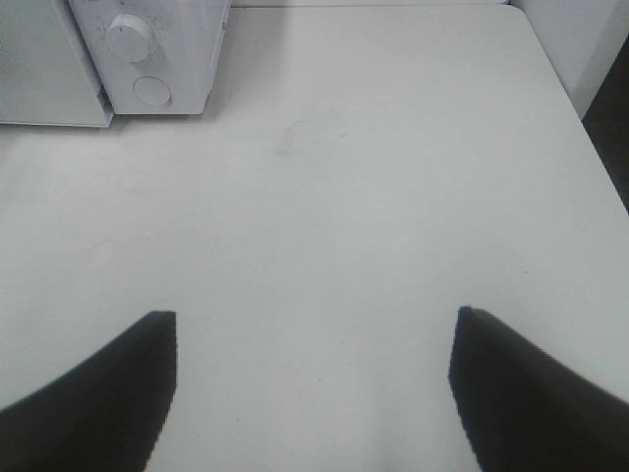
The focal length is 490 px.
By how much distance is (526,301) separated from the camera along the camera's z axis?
1.286ft

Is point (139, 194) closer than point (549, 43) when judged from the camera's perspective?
Yes

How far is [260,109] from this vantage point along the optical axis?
54.4cm

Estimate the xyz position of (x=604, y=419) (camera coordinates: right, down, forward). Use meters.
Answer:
(0.042, 0.029, 0.072)

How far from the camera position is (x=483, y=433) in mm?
103

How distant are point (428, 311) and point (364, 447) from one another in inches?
4.50

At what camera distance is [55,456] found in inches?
2.55

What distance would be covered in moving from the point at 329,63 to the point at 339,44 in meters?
0.042

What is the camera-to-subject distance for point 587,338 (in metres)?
0.372

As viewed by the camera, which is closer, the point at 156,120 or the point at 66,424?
the point at 66,424

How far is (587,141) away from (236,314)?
394mm

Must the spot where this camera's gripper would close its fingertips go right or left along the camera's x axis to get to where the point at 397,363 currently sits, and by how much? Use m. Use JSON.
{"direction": "right", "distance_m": 0.061}

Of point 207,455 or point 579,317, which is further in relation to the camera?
point 579,317

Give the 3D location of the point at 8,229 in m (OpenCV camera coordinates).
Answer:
(-0.274, 0.012, 0.445)

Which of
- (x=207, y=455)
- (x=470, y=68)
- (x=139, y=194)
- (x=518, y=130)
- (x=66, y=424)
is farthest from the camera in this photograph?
(x=470, y=68)

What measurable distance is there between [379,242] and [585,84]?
1.055 ft

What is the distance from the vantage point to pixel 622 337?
0.372 m

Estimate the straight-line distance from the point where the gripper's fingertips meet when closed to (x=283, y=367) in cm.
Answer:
25.4

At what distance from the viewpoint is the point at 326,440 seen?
0.329 m

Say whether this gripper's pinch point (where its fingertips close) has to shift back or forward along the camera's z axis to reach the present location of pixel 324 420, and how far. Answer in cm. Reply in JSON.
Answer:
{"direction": "forward", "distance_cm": 21.6}

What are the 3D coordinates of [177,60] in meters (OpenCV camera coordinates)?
(-0.129, -0.147, 0.464)

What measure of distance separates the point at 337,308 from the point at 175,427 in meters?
0.143

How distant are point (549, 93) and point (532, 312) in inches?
11.37

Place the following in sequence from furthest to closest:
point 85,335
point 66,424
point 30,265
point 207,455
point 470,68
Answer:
point 470,68, point 30,265, point 85,335, point 207,455, point 66,424

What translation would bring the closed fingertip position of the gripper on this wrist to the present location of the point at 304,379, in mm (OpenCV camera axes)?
(-8, 86, 234)

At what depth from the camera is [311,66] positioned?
594mm

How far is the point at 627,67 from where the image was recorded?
1.767 feet
